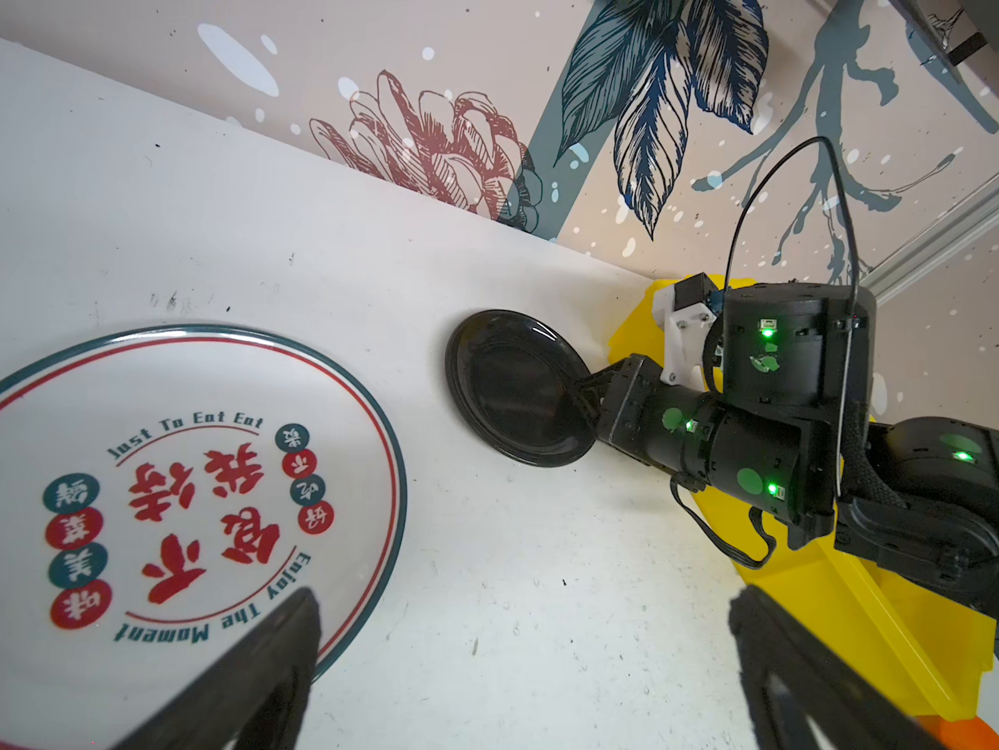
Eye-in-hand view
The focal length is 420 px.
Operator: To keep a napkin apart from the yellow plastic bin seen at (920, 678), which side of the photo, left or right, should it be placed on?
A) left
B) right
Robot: A) left
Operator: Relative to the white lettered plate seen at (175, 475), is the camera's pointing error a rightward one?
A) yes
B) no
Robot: A) yes
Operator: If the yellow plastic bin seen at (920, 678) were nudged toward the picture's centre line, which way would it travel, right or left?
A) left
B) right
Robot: A) left
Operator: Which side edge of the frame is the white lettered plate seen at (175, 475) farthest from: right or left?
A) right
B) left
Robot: A) right
